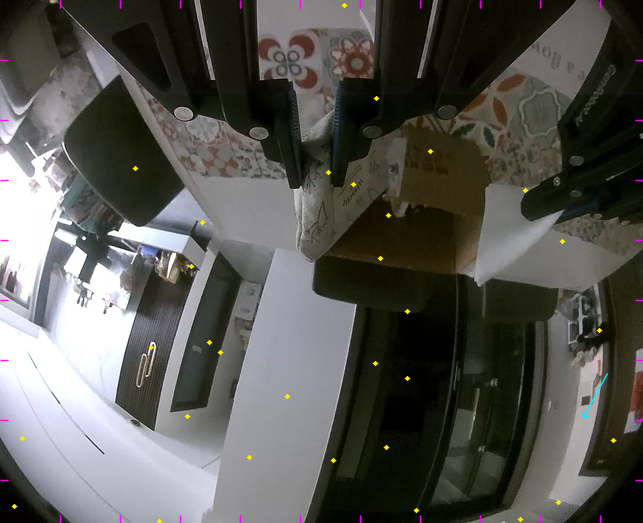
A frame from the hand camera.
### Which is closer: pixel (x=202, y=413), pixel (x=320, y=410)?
pixel (x=320, y=410)

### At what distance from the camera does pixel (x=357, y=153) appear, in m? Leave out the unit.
0.088

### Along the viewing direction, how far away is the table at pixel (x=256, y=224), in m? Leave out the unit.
0.657

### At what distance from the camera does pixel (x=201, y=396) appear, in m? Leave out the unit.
2.752

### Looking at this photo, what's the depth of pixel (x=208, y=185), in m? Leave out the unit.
0.539

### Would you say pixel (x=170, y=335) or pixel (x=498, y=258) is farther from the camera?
pixel (x=170, y=335)

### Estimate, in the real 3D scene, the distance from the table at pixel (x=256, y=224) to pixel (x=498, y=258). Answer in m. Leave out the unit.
0.603

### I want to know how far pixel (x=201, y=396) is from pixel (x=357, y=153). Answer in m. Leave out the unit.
3.818

